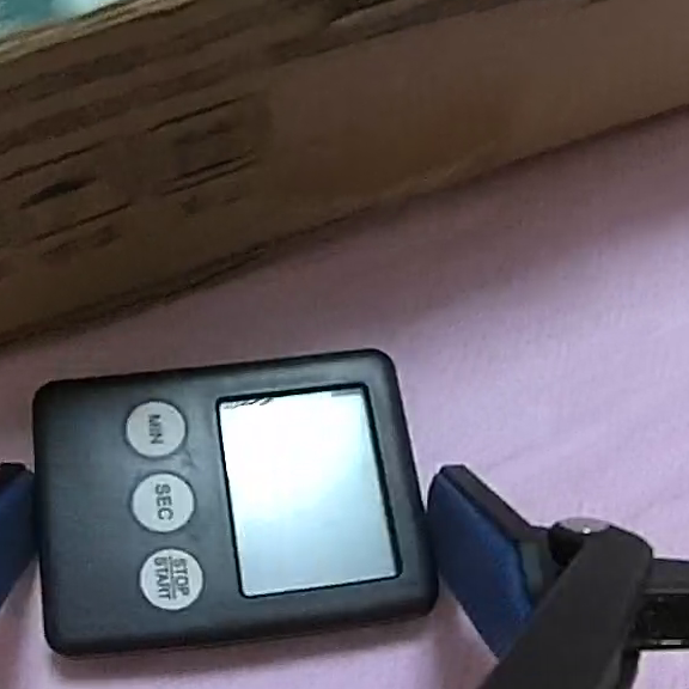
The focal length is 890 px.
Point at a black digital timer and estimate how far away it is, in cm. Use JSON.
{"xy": [235, 501], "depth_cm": 14.5}
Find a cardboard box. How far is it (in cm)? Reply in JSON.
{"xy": [122, 156], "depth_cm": 14.2}
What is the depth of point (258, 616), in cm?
13.7
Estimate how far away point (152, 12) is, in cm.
11.9
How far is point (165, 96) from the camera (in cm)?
13.4
